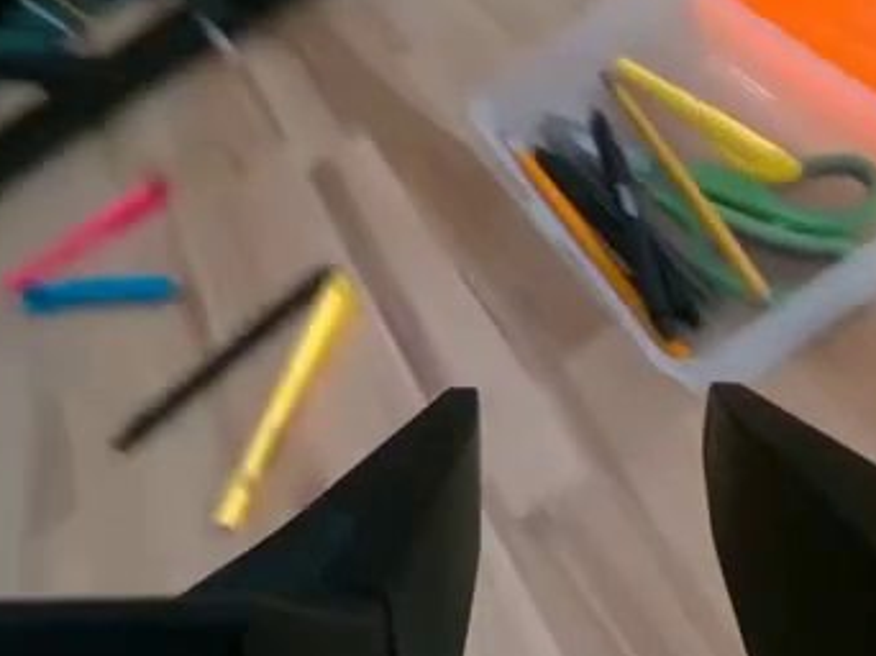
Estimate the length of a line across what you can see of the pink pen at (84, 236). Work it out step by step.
Physical size ≈ 13.7 cm
Edge pixels: (3, 287), (168, 184)
Size in pixels = √((168 - 3)² + (287 - 184)²) = 195 px
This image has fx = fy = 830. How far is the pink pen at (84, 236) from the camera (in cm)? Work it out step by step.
Distance = focal length × physical size / size in pixels = 830 × 13.7 / 195 = 58.3 cm
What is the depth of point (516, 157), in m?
0.421
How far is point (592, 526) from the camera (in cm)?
30.7
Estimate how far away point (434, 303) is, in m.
0.404
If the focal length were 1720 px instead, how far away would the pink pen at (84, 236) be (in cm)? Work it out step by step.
Distance = focal length × physical size / size in pixels = 1720 × 13.7 / 195 = 120.8 cm
